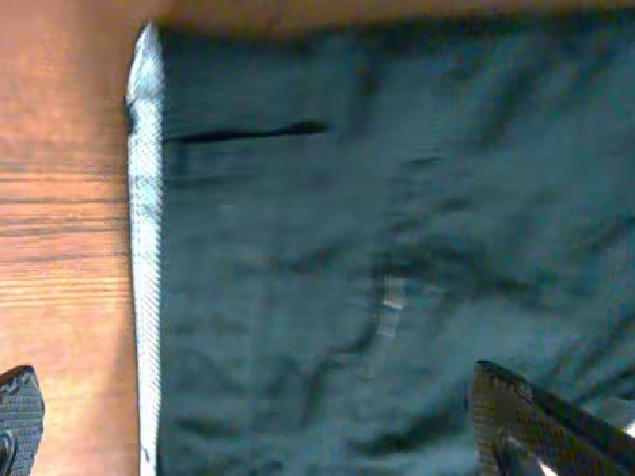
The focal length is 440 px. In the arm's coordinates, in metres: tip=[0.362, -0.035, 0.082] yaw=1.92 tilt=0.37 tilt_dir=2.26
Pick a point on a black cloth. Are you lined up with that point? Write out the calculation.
Black cloth: pixel (426, 170)
Spot straight below the gripper: (176, 241)
Gap right in the image ≈ 0.121 m
Gap up in the image ≈ 0.023 m
Image right, in the arm's axes = (cos(yaw), sin(yaw)) = (cos(1.92), sin(1.92)) = (-0.342, 0.940)
Image up, in the arm's axes = (-sin(yaw), cos(yaw)) = (-0.940, -0.342)
Move = gap right × image right + gap up × image up = 0.121 × (-0.342, 0.940) + 0.023 × (-0.940, -0.342) = (-0.063, 0.106) m
New position = tip + move = (0.362, -0.035) + (-0.063, 0.106) = (0.299, 0.071) m
Distance to move = √((-0.063)² + 0.106²) = 0.123 m
Lined up (within 0.02 m)? 0.123 ≥ 0.02, so no
